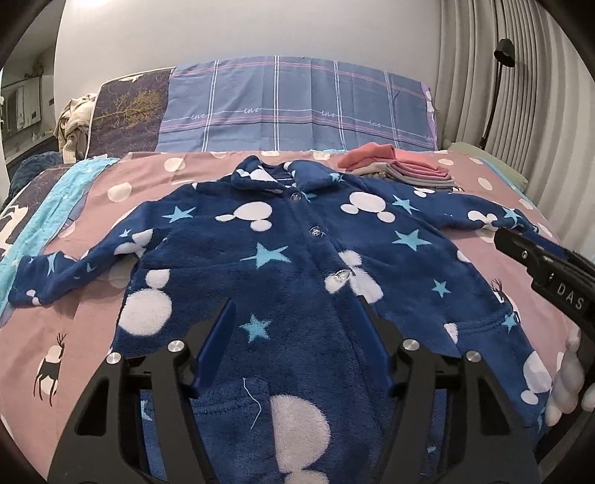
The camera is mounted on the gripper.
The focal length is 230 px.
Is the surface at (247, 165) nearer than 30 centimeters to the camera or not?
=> no
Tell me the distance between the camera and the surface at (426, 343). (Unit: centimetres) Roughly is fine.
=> 16
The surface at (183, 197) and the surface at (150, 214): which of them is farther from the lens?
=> surface at (183, 197)
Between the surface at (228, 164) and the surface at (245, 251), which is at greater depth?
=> surface at (228, 164)
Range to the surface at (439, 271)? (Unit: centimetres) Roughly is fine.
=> 24
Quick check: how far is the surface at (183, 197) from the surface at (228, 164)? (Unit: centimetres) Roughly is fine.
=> 40
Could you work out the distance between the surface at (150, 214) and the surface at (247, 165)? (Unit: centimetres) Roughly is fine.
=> 20
